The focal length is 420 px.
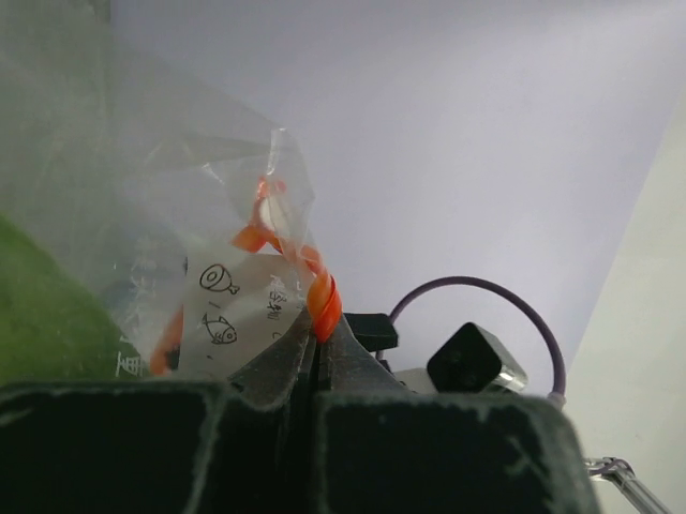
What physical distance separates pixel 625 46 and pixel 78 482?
831mm

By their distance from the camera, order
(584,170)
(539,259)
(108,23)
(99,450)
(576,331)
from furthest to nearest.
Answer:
(576,331) > (539,259) > (584,170) > (108,23) > (99,450)

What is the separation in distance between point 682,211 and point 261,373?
958mm

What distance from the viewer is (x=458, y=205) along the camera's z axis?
700mm

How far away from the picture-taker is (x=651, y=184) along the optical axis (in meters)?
0.746

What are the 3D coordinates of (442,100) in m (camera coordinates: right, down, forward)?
(0.152, -0.242, 0.633)

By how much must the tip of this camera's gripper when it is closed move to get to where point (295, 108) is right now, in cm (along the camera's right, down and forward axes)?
(-7.0, -24.0, 46.4)

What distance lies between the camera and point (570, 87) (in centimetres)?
64.9

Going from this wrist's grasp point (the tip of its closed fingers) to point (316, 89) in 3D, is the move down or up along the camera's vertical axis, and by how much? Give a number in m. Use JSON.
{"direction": "up", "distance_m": 0.267}

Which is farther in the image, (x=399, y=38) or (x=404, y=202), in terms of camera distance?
(x=404, y=202)

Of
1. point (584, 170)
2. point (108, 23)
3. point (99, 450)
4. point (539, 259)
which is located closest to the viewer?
point (99, 450)

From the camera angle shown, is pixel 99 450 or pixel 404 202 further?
pixel 404 202

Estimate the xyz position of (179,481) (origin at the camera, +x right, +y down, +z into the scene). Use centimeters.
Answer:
(-1.3, 1.8, 3.4)

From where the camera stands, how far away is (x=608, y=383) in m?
0.914

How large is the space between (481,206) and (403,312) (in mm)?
234

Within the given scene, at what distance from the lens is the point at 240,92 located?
59.9 centimetres

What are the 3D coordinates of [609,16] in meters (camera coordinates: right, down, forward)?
(0.398, -0.362, 0.617)

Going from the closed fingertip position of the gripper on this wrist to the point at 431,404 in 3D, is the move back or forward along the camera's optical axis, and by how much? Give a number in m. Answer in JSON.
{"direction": "back", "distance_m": 0.116}

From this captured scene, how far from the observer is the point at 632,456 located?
0.998 metres

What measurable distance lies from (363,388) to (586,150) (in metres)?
0.763

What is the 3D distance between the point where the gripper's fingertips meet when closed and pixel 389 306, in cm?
61.5

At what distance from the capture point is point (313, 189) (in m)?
0.654

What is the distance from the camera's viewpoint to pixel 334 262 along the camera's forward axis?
70.3cm

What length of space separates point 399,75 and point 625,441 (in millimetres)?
983

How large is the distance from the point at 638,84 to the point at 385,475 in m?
0.838

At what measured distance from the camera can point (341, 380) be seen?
8.4 centimetres
